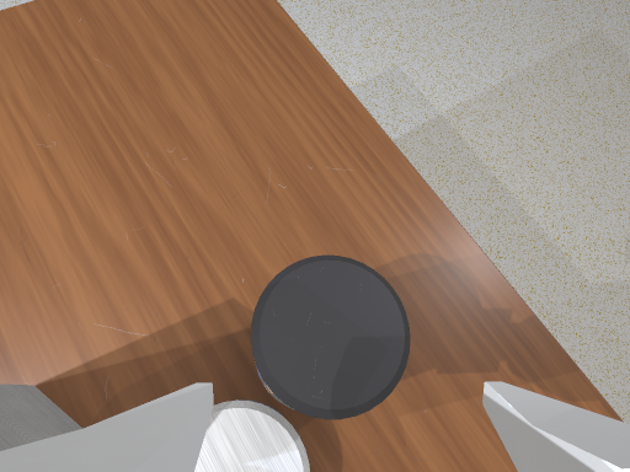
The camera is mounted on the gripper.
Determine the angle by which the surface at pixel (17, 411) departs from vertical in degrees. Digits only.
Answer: 0
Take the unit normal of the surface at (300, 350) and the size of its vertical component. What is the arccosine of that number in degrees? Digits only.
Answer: 0
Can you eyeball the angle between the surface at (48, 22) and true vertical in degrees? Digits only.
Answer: 90
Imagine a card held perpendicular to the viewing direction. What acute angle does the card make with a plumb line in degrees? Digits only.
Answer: 67
